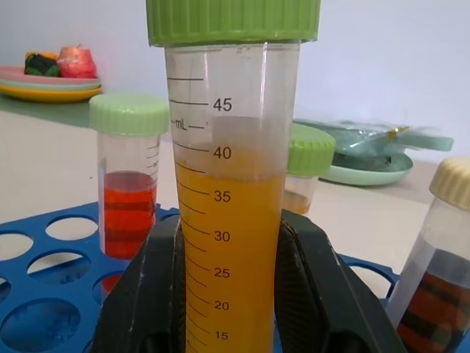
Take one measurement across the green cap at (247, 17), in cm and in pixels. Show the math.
Real span ≈ 3.3 cm
Endpoints: (147, 17), (318, 17)
Span in pixels = 318 − 147 = 171 px
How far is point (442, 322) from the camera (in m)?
0.136
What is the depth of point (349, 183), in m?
0.423
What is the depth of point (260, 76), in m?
0.065
